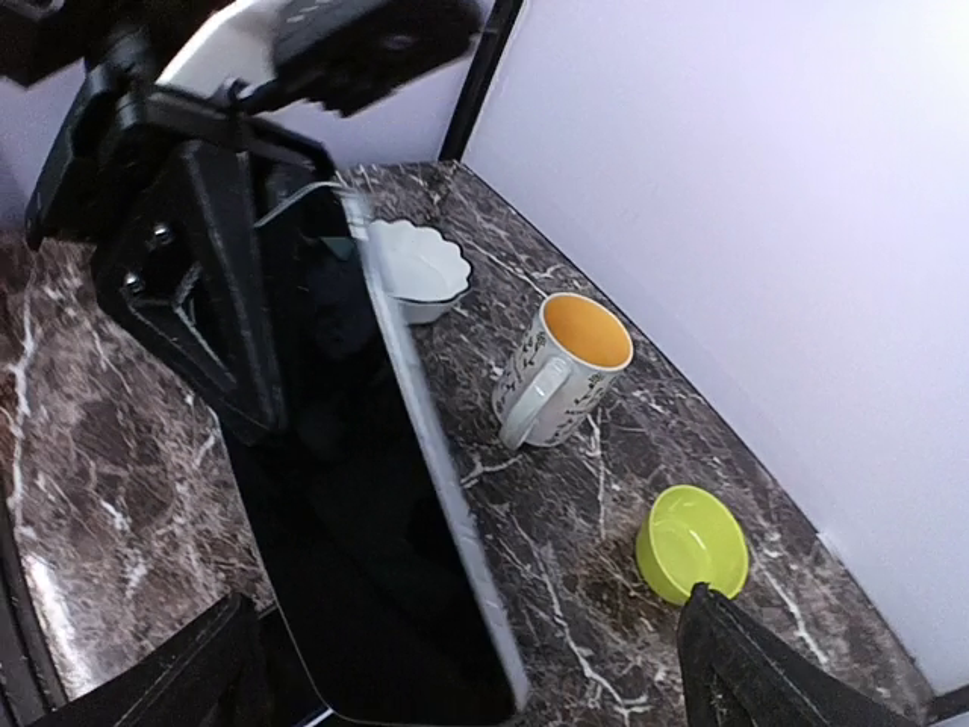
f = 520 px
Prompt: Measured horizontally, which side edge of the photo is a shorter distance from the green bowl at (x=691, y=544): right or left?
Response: right

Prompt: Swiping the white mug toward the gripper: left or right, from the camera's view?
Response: left

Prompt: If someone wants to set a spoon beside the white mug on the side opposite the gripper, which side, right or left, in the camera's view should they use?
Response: right

